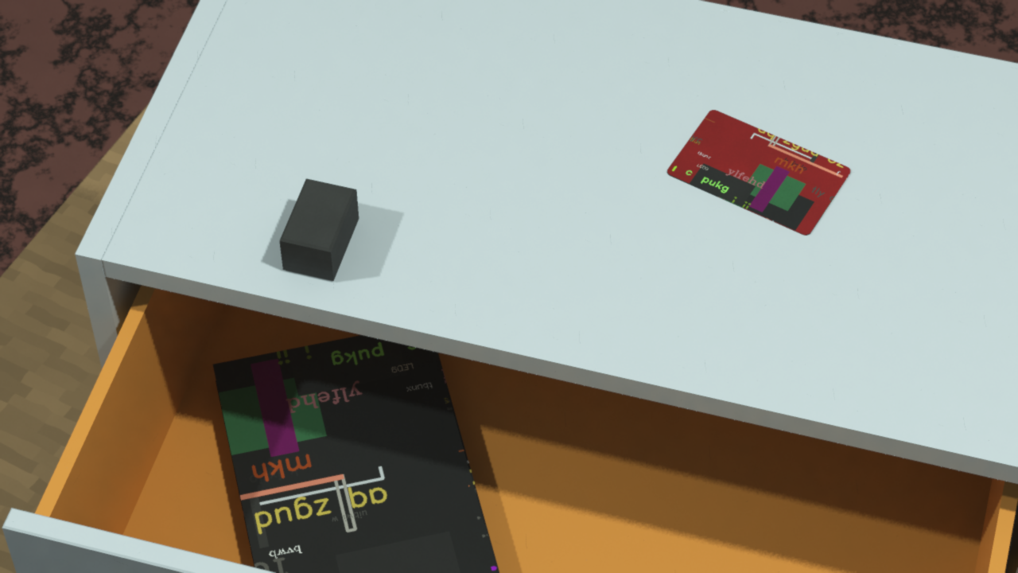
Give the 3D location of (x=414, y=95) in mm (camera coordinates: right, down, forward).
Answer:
(-52, -105, 1332)

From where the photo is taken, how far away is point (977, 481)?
136.5 cm

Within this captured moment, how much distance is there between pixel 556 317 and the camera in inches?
48.78

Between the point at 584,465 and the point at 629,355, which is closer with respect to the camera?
the point at 629,355

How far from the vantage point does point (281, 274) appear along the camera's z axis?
1256 millimetres

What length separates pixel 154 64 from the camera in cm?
297.4

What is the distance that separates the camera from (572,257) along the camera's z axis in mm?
1263

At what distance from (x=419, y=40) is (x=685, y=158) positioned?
0.559 feet

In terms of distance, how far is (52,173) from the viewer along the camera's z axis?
9.408ft

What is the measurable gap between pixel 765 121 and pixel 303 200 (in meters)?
0.261

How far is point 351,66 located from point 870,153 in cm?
29.1

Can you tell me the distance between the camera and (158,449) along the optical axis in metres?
1.376

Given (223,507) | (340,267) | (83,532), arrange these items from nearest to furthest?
(83,532)
(340,267)
(223,507)

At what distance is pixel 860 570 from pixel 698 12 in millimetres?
327

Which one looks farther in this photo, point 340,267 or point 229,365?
point 229,365

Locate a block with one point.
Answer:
(319, 229)

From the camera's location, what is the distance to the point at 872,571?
1330 mm

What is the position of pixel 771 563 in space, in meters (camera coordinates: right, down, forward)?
(0.145, 0.153, 1.333)
